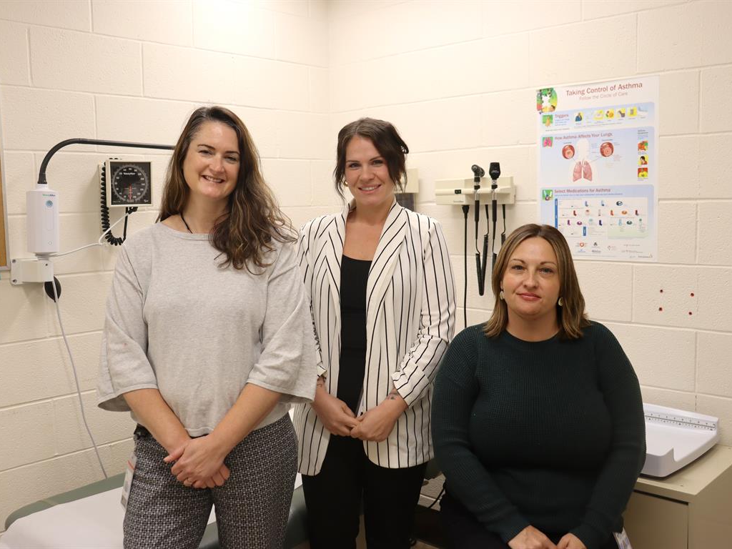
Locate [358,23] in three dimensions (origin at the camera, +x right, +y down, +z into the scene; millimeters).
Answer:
(-36, -1202, 3360)

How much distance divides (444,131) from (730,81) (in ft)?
3.78

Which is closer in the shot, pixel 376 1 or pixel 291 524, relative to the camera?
pixel 291 524

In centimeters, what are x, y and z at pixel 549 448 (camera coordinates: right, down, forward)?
(45, 43, 174)

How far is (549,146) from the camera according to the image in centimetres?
273

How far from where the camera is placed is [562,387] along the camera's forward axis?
5.77 feet

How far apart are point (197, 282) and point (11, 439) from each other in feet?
4.28

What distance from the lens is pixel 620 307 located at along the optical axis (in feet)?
8.53

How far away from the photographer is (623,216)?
2556 millimetres

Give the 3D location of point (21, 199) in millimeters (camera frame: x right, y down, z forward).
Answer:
(-1173, -255, 2408)

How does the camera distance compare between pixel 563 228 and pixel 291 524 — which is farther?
pixel 563 228

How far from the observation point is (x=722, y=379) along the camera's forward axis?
2.38 metres

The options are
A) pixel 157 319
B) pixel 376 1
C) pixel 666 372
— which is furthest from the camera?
pixel 376 1

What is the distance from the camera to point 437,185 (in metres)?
3.03

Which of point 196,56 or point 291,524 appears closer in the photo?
point 291,524

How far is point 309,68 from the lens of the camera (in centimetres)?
340

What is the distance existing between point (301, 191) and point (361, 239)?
1.51m

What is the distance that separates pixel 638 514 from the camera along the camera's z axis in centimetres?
200

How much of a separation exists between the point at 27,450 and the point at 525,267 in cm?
185

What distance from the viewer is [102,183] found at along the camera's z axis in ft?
8.47

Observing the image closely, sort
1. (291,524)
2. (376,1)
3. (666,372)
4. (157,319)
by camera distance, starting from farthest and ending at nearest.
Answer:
1. (376,1)
2. (666,372)
3. (291,524)
4. (157,319)

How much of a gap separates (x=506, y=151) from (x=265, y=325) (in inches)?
62.3

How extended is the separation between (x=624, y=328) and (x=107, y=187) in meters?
1.96
